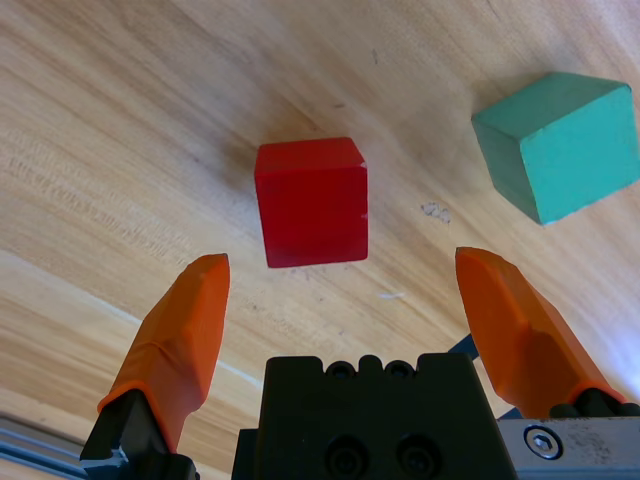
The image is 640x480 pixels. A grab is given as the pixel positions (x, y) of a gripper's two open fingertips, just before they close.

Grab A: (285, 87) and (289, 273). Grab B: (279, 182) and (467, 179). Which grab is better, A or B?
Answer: A

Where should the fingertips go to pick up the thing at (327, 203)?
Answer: [[239, 194], [379, 185]]

